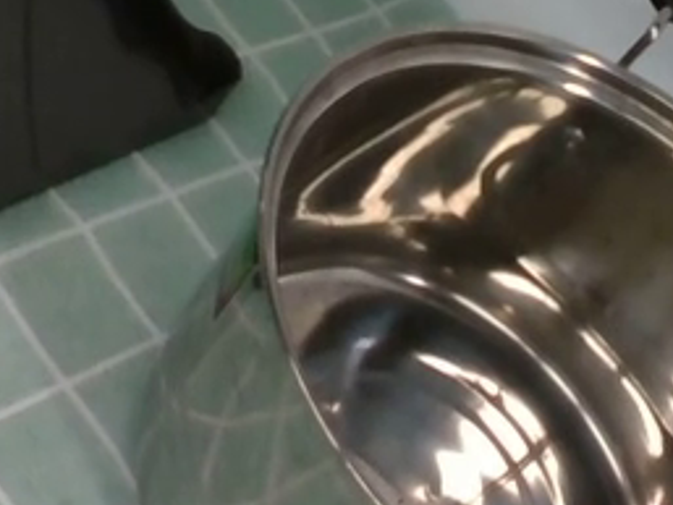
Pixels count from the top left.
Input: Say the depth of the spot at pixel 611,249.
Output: 22.7 inches
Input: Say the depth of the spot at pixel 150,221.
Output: 22.4 inches
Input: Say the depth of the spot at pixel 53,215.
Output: 21.7 inches
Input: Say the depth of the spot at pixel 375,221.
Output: 21.9 inches
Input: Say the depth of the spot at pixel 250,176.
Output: 23.8 inches
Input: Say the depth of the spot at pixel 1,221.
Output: 21.3 inches
